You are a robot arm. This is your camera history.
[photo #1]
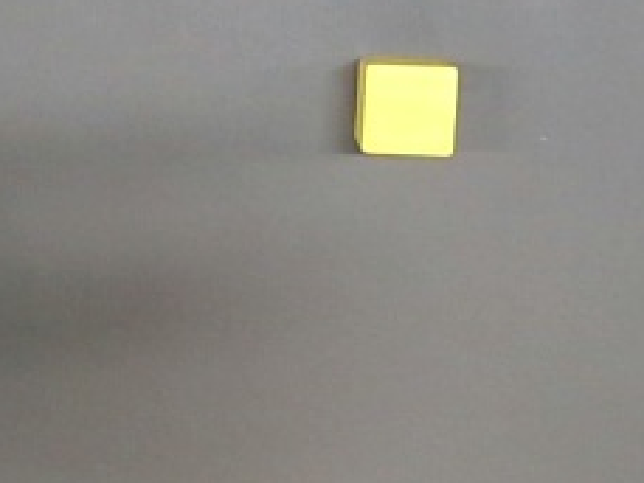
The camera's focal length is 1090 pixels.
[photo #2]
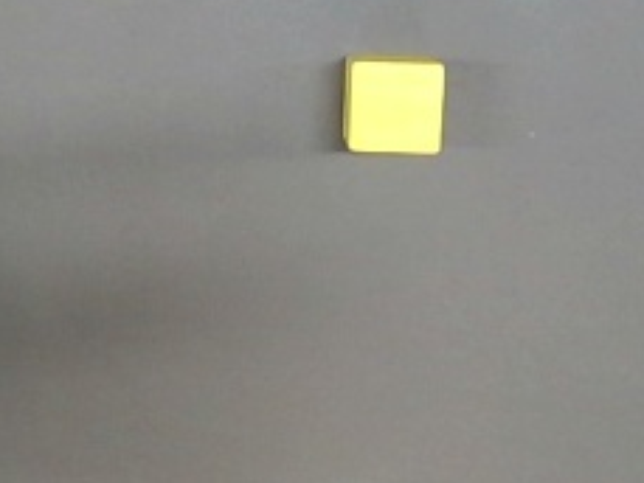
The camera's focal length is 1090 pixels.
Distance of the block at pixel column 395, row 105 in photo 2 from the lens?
Looks like 59.0 cm.

